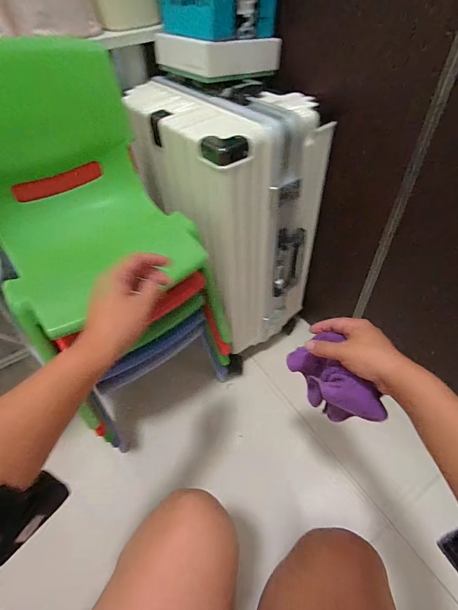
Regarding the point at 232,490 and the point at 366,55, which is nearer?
the point at 366,55

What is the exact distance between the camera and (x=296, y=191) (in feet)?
2.047

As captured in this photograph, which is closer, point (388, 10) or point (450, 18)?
point (450, 18)

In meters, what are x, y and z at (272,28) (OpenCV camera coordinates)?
(0.081, -0.519, 0.603)

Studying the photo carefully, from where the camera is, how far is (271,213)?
62.3 centimetres

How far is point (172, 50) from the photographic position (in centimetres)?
62.0

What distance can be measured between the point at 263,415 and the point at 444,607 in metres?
0.507

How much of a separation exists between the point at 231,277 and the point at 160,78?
0.494m

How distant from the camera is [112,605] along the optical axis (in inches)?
12.27

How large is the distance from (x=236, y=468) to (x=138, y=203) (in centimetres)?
69.5

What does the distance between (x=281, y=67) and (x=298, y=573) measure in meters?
0.823

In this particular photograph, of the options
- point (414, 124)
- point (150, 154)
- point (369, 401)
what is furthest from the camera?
point (150, 154)

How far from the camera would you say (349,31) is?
1.772 ft

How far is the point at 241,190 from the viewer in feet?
1.802

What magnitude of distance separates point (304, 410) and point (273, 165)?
25.52 inches

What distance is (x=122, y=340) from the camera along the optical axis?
31.5 cm

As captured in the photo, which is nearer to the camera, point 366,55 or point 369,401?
point 369,401

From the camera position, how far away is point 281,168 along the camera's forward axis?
22.52 inches

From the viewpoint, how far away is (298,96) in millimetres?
637

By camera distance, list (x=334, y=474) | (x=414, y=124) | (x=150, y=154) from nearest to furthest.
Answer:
(x=414, y=124)
(x=150, y=154)
(x=334, y=474)

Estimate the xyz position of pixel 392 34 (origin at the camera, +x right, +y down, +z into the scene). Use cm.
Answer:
(25.1, -41.5, 49.3)

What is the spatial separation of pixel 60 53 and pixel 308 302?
77.5cm

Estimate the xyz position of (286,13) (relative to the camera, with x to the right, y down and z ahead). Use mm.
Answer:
(104, -531, 585)
